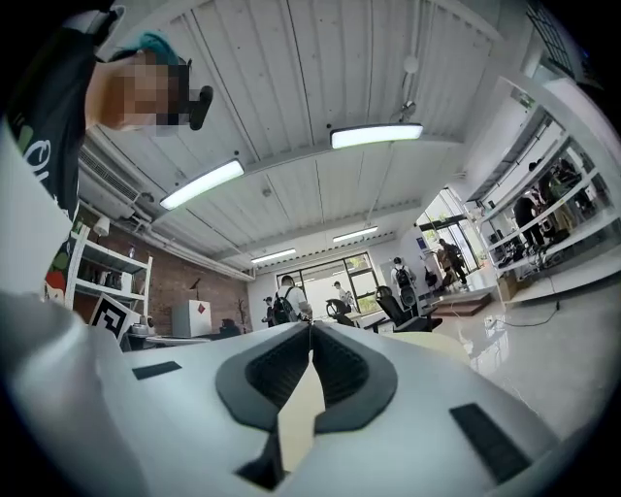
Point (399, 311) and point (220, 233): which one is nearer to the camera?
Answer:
point (399, 311)
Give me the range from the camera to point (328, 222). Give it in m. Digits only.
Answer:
3.55
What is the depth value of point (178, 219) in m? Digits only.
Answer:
2.21
